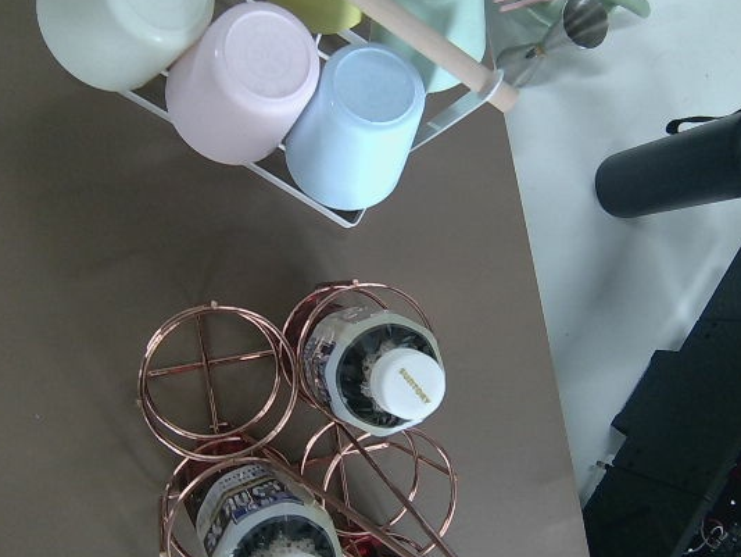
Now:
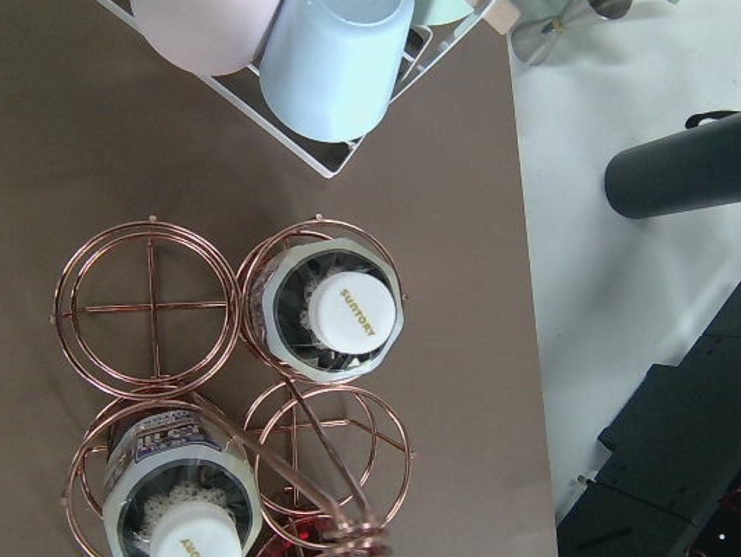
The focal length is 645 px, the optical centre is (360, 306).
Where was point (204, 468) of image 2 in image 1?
[293, 522]
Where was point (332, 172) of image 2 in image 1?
[352, 223]
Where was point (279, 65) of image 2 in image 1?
[307, 155]
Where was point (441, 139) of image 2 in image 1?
[446, 178]
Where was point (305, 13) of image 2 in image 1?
[331, 116]
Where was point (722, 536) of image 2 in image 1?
[733, 502]
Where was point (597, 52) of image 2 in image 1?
[577, 66]
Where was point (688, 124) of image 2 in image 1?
[669, 128]
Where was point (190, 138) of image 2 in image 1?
[222, 208]
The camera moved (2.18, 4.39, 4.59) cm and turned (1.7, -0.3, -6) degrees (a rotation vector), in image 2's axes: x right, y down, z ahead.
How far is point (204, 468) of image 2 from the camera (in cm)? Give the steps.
In image 1: (293, 522)
Lens distortion: small
Without the rotation = (293, 522) rotated by (-1.7, 0.3, 6) degrees = (272, 535)
Shift in x = 272 - 204 = 68 px
Pixels from centre = 272 - 360 = -88 px
Depth = (focal length · move right - pixels from centre · move ahead) / shift = (645 · 2.18 - (-88) · 4.59) / 68 = (1406.1 - (-403.92)) / 68 = 1810.02 / 68 = 26.6 cm
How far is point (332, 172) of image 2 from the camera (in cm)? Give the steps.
In image 1: (352, 223)
Lens distortion: small
Without the rotation = (352, 223) rotated by (-1.7, 0.3, 6) degrees = (363, 242)
Shift in y = 242 - 172 = 70 px
Pixels from centre = 242 - 306 = -64 px
Depth = (focal length · move down - pixels from centre · move ahead) / shift = (645 · 4.39 - (-64) · 4.59) / 70 = (2831.55 - (-293.76)) / 70 = 3125.31 / 70 = 44.6 cm
